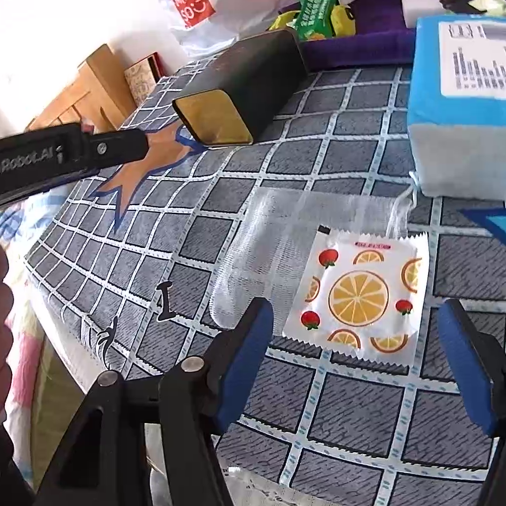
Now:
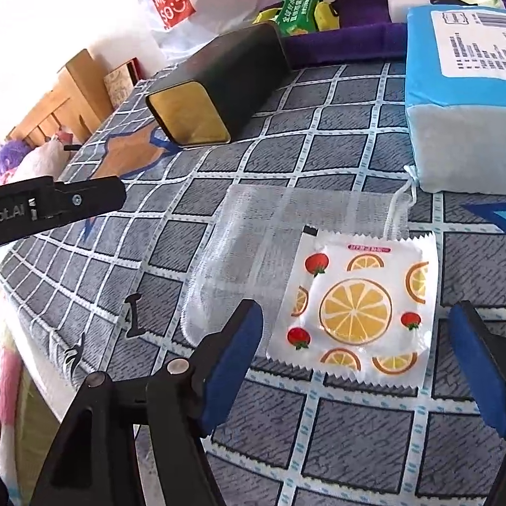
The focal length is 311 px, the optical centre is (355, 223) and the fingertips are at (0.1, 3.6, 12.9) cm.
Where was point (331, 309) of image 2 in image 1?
[338, 296]
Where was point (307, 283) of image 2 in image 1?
[319, 274]
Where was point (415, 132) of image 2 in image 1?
[415, 146]
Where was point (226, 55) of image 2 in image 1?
[248, 63]
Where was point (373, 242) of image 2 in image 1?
[377, 240]
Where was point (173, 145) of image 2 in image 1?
[198, 144]
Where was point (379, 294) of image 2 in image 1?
[378, 284]
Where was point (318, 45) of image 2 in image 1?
[334, 52]
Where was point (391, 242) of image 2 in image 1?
[392, 241]
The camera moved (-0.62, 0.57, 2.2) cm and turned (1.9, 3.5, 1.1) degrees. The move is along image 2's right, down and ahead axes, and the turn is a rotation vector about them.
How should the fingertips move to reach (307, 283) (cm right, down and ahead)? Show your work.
In image 1: (319, 274)
Lens distortion: small
Without the rotation = (319, 274) rotated by (-1.9, -3.5, -1.1) degrees = (300, 286)
Shift in x = 300 - 307 = -7 px, too small to triangulate
Depth by eye ≈ 12.9 cm
Right of the camera = (x - centre x) · depth / focal length = (307 - 355) · 12.9 / 311 = -2.0 cm
Down from the camera = (y - centre y) · depth / focal length = (283 - 223) · 12.9 / 311 = 2.5 cm
Offset = (right, down, depth) - fingertips = (-2.0, 2.5, 12.9) - (0.1, 3.6, 12.9) = (-2.1, -1.1, 0.0) cm
Between the fingers? maybe
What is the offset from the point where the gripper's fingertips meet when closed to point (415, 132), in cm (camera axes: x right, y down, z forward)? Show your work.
In image 1: (415, 146)
Lens distortion: small
Without the rotation = (415, 146) rotated by (-1.9, -3.5, -1.1) degrees = (394, 157)
Shift in y = 157 - 132 = 25 px
Pixels from centre = 157 - 223 = -66 px
Depth = (focal length · move down - pixels from centre · move ahead) / shift = (311 · 0.57 - (-66) · 2.2) / 25 = (177.27 - (-145.2)) / 25 = 322.47 / 25 = 12.9 cm
Right of the camera ≈ 2.6 cm
Down from the camera ≈ -4.0 cm
Offset = (right, down, depth) - fingertips = (2.6, -4.0, 12.9) - (0.1, 3.6, 12.9) = (2.5, -7.6, 0.0) cm
Between the fingers? no
